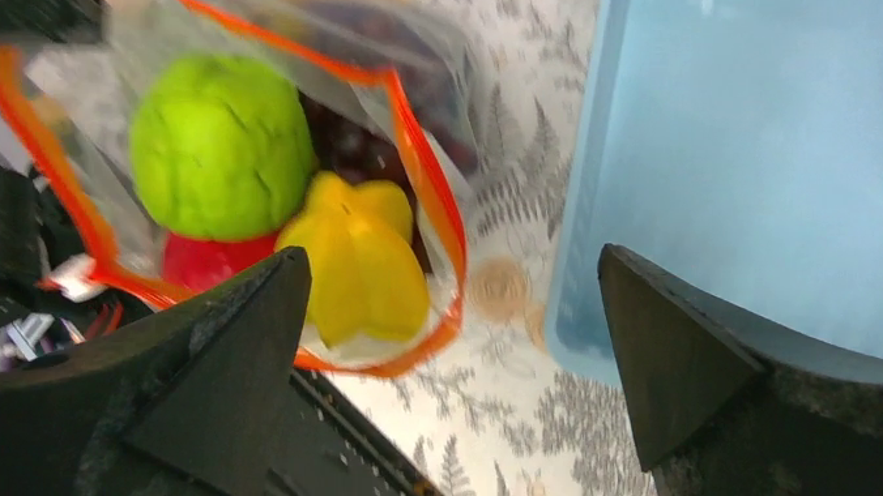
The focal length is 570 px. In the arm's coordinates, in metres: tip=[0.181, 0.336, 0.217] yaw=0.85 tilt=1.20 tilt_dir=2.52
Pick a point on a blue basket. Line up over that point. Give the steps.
Blue basket: at (790, 157)
Going straight down, the gripper lands at: (544, 323)
Gap right in the picture ~ 0.151 m
Gap up in the picture ~ 0.092 m
Picture right, in the arm's axes = (cos(yaw), sin(yaw)) = (cos(0.85), sin(0.85)) = (0.660, 0.751)
Picture up, in the arm's axes = (-sin(yaw), cos(yaw)) = (-0.751, 0.660)
Move = gap right * picture right + gap up * picture up = 0.151 * (0.660, 0.751) + 0.092 * (-0.751, 0.660) = (0.031, 0.174) m
New position = tip + move = (0.181, 0.336) + (0.031, 0.174) = (0.212, 0.510) m
Length of the move = sqrt(0.031**2 + 0.174**2) = 0.177 m
Lined up already (within 0.02 m)? 0.177 >= 0.02, so no
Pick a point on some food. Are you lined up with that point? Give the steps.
Food: at (221, 154)
Going straight down, the gripper lands at: (544, 323)
Gap right in the picture ~ -0.086 m
Gap up in the picture ~ 0.043 m
Picture right, in the arm's axes = (cos(yaw), sin(yaw)) = (cos(0.85), sin(0.85)) = (0.660, 0.751)
Picture up, in the arm's axes = (-sin(yaw), cos(yaw)) = (-0.751, 0.660)
Move = gap right * picture right + gap up * picture up = -0.086 * (0.660, 0.751) + 0.043 * (-0.751, 0.660) = (-0.089, -0.036) m
New position = tip + move = (0.181, 0.336) + (-0.089, -0.036) = (0.092, 0.300) m
Length of the move = sqrt((-0.089)**2 + (-0.036)**2) = 0.096 m
Lined up (within 0.02 m)? 0.096 >= 0.02, so no
